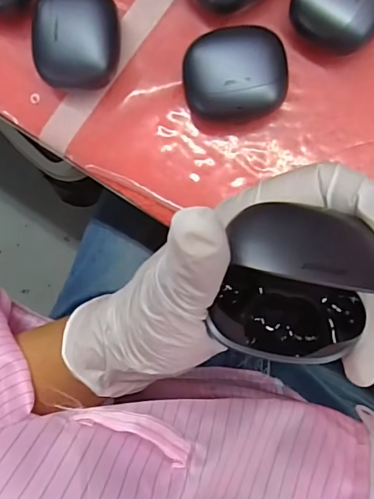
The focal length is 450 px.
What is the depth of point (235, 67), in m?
0.24
